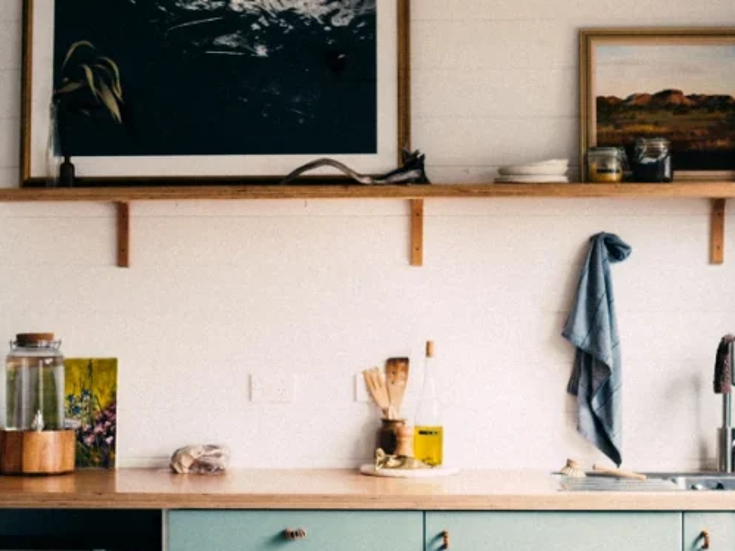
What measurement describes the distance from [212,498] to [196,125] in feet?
3.88

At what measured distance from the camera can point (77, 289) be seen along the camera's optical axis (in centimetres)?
385

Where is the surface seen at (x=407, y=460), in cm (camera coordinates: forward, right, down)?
(368, 12, 54)

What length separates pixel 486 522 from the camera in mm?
3313

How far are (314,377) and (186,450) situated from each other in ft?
1.49

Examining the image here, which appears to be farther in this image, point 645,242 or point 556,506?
point 645,242

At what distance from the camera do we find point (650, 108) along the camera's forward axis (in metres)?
3.86

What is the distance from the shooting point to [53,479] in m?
3.52

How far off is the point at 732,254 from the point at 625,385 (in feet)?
1.70

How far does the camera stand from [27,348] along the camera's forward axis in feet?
12.2

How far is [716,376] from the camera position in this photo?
12.3 feet

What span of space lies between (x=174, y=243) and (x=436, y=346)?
0.87 metres

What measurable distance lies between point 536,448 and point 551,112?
1.03m

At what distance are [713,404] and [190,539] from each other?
5.43 feet

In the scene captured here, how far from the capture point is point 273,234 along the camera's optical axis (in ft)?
12.7

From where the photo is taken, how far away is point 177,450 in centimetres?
381

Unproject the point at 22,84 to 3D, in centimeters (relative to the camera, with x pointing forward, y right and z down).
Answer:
(384, -106, -59)

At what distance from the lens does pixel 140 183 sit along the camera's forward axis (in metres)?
3.84

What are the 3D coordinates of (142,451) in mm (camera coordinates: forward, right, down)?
(3825, -695, 543)
